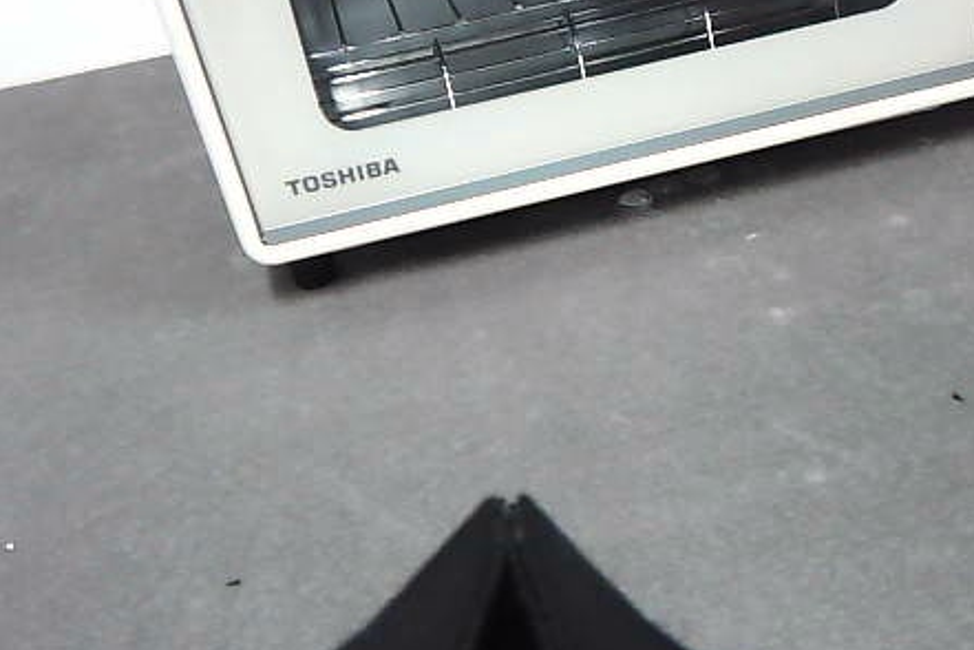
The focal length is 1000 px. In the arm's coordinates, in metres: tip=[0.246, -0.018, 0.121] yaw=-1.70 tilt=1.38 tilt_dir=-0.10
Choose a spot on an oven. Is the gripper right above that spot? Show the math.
Oven: pixel (493, 54)
Where the gripper would land: below the image
Gap right in the image ≈ -0.007 m
Gap up in the image ≈ 0.261 m
Image right, in the arm's axes = (cos(yaw), sin(yaw)) = (cos(-1.70), sin(-1.70)) = (-0.129, -0.992)
Image up, in the arm's axes = (-sin(yaw), cos(yaw)) = (0.992, -0.129)
Move = gap right × image right + gap up × image up = -0.007 × (-0.129, -0.992) + 0.261 × (0.992, -0.129) = (0.260, -0.027) m
New position = tip + move = (0.246, -0.018) + (0.260, -0.027) = (0.506, -0.045) m
Distance to move = √(0.260² + (-0.027)²) = 0.261 m
Lined up (within 0.02 m)? 0.261 ≥ 0.02, so no
